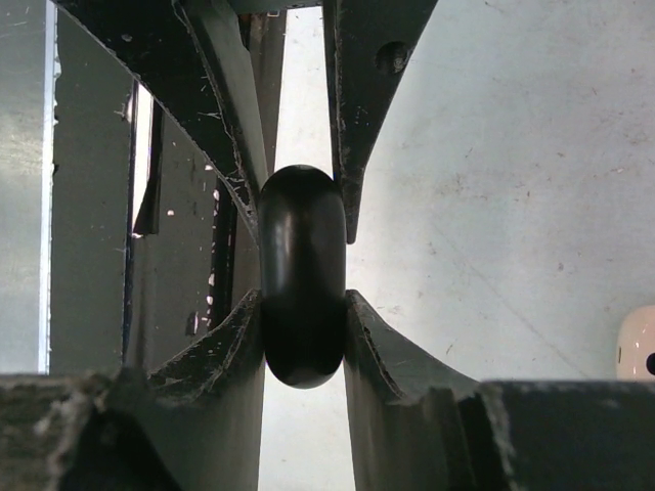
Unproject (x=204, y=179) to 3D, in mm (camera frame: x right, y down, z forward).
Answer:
(-77, -41, 272)

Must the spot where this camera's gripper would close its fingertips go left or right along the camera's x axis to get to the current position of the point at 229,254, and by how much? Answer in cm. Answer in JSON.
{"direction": "left", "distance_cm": 5.5}

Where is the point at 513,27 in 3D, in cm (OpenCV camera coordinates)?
(9.9, -11.7, 23.9)

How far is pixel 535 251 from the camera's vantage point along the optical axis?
0.812ft

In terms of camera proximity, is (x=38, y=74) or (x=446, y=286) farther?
(x=38, y=74)

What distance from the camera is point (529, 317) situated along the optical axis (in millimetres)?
251

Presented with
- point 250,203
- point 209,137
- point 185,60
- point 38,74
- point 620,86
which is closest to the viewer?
point 185,60

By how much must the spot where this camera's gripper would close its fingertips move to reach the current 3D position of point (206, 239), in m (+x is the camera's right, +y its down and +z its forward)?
(-0.069, -0.022, 0.126)

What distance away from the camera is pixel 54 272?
0.960ft

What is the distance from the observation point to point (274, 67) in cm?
26.4

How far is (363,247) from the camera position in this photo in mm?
262

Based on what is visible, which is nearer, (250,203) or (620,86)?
(250,203)

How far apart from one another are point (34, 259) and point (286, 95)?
20.7 cm

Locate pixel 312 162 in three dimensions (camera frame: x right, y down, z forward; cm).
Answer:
(-0.9, -5.0, 26.2)

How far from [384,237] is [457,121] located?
0.077m

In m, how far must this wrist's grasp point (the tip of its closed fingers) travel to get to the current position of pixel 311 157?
0.133

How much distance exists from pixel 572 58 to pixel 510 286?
125 millimetres

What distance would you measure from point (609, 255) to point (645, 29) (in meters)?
0.116

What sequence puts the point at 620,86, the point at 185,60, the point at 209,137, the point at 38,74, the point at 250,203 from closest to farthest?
the point at 185,60 → the point at 209,137 → the point at 250,203 → the point at 620,86 → the point at 38,74

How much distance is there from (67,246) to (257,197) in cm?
22.2

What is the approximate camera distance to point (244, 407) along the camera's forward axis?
85 mm

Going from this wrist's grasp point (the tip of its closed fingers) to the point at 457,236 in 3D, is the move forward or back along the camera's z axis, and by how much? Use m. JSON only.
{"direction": "forward", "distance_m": 0.104}

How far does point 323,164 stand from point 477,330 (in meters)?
0.131

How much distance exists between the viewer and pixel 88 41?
0.898 ft

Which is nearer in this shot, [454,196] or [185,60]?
[185,60]

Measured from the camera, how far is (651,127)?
9.18 inches

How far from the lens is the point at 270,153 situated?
268mm
